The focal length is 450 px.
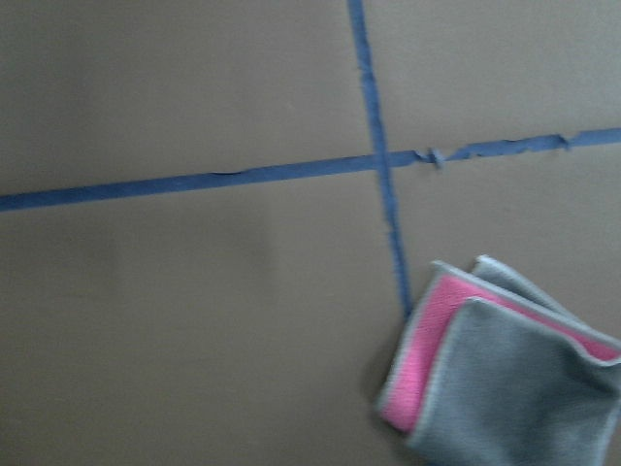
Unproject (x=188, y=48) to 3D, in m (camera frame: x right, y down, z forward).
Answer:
(-0.082, -0.125, 0.301)

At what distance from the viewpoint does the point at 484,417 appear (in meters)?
0.294

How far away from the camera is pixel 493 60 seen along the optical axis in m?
0.310

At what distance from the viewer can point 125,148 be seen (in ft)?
0.972

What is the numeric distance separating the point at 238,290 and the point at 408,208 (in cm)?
12.6

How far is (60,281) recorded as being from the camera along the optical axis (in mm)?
291

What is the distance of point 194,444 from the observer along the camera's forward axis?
11.39 inches

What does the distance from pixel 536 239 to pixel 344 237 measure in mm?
130

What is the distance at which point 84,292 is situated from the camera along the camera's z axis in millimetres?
291

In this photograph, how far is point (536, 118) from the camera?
1.014ft

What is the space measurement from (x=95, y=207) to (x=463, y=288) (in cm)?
24.7

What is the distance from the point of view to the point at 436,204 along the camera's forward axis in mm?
304

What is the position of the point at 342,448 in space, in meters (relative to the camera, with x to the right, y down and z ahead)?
(0.020, 0.137, 0.291)

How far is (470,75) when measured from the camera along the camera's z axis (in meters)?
0.309

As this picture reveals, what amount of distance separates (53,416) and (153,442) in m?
0.066

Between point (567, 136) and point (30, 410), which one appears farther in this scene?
point (567, 136)

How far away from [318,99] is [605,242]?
21.9 centimetres

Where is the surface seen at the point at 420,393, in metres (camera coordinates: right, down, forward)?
(0.071, 0.103, 0.294)

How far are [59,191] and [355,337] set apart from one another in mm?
215
